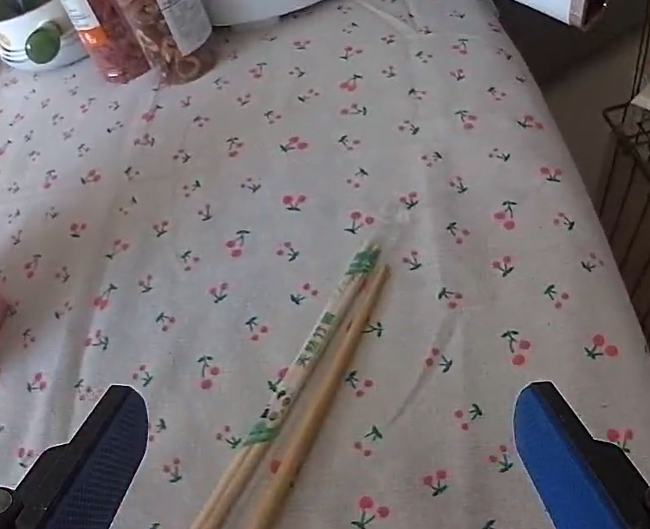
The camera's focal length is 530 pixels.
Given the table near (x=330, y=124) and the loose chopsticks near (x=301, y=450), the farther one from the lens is the table.
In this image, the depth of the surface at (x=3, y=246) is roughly 13.3 inches.
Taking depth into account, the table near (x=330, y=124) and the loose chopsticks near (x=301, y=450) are 8.1 inches apart.
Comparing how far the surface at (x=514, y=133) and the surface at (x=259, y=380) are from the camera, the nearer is the surface at (x=259, y=380).
